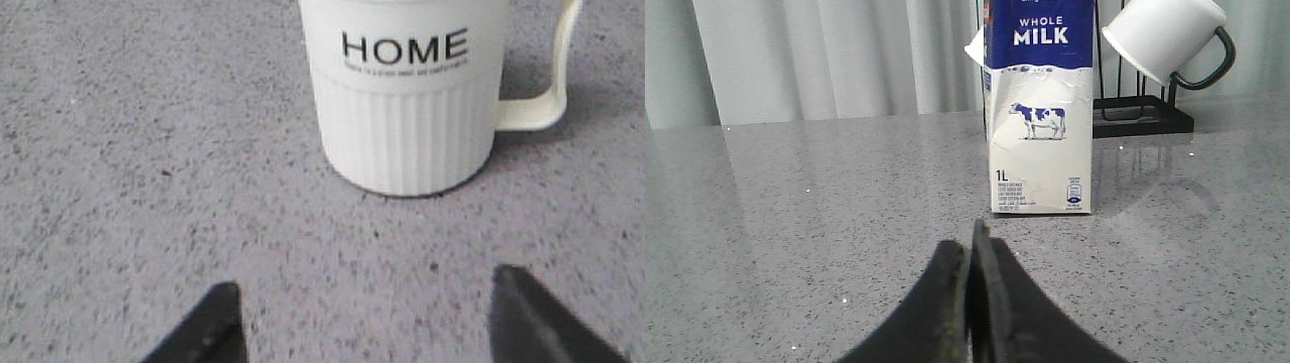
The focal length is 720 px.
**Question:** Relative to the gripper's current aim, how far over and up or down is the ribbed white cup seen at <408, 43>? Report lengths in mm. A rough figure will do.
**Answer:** 14 millimeters right and 11 millimeters up to line up with the ribbed white cup seen at <408, 43>.

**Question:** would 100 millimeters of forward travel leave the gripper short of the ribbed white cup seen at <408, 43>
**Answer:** Yes

